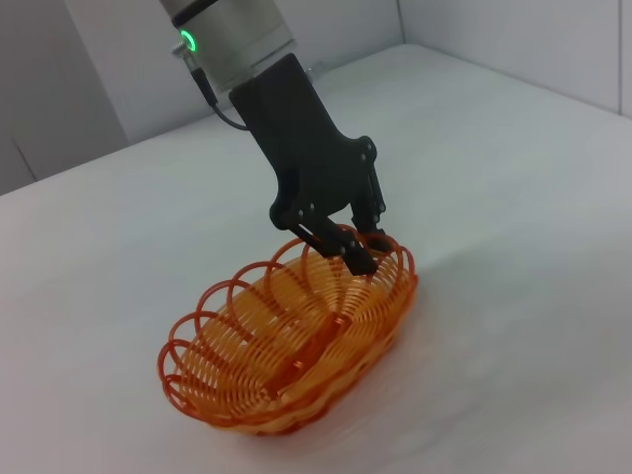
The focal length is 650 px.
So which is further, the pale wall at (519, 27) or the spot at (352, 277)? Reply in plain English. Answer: the pale wall at (519, 27)
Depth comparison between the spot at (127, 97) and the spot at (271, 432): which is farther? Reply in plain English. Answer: It's the spot at (127, 97).
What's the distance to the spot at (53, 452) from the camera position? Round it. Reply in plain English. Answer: Somewhere near 46 cm.
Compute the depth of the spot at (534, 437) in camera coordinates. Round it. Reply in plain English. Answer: Roughly 37 cm.
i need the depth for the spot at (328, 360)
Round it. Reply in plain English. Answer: About 41 cm from the camera.
